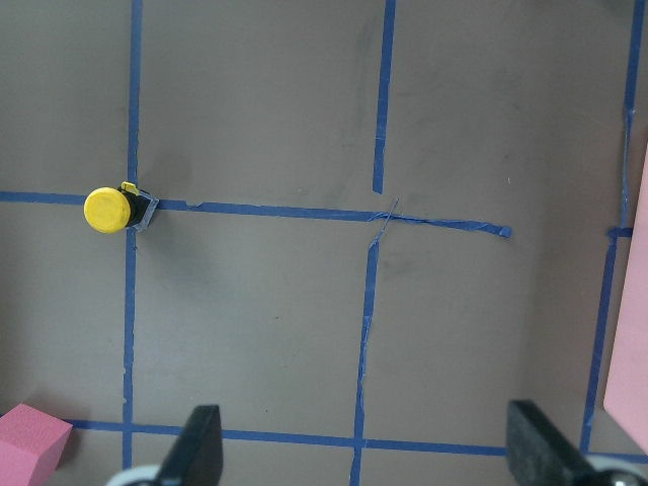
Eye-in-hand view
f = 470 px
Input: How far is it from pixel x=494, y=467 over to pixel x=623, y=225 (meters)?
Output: 0.280 m.
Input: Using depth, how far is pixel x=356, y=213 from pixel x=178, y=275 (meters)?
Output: 0.190 m.
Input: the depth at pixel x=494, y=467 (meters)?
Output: 0.492 m.
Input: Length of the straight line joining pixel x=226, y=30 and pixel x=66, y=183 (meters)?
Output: 0.218 m.
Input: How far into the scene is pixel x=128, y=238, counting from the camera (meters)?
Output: 0.472 m.
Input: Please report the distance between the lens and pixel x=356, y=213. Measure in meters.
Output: 0.466 m.
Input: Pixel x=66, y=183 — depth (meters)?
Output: 0.467 m.
